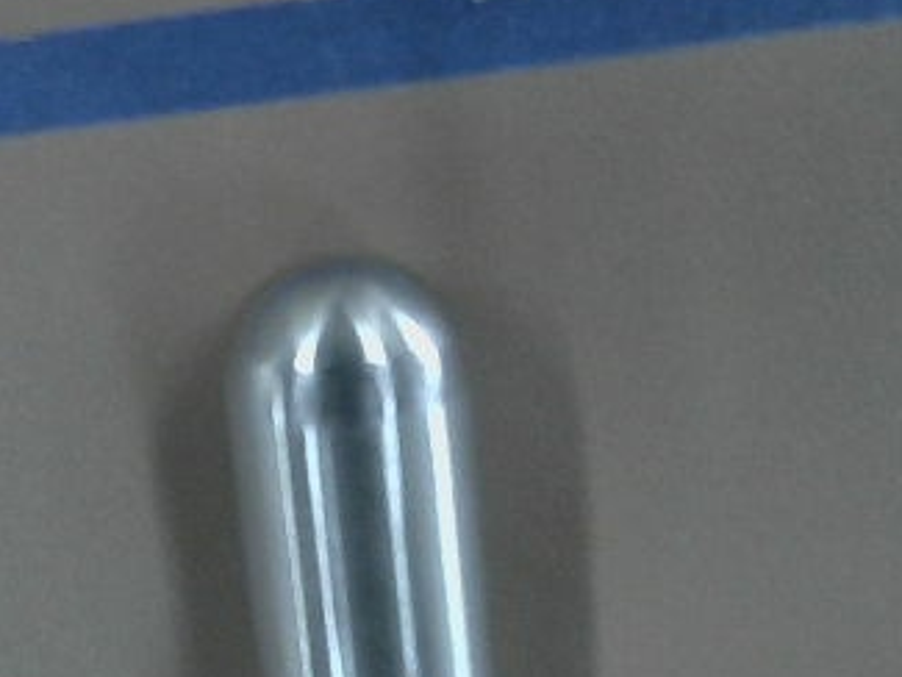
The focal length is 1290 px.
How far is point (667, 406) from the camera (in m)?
0.14
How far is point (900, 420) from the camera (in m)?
0.14
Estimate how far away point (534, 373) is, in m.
0.14
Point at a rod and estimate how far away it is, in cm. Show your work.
Location: (348, 406)
Edge pixels: (262, 657), (483, 638)
Size in pixels = sqrt((483 - 262)^2 + (657 - 638)^2) = 222 px
True size: about 2.4 cm
Distance from the camera = focal length * true size / size in pixels = 1290 * 2.4 / 222 = 13.9 cm
